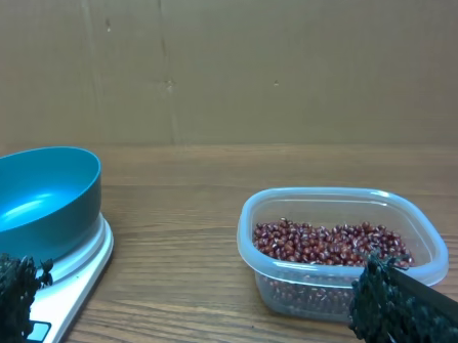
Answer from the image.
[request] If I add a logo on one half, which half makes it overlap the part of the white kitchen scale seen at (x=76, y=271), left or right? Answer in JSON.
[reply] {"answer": "left"}
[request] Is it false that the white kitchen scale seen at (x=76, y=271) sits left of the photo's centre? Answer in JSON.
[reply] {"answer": "no"}
